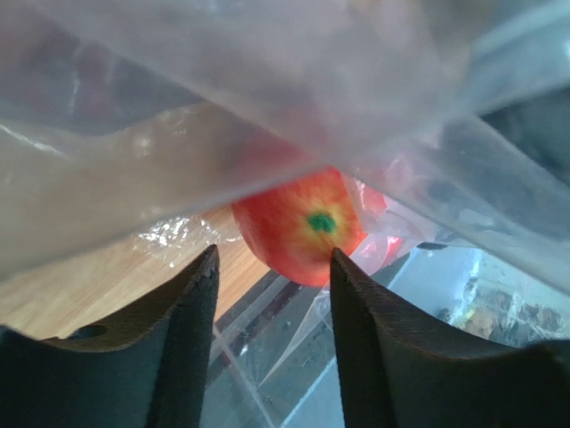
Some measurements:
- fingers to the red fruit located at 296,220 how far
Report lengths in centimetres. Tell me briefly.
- Roughly 1.7 centimeters.
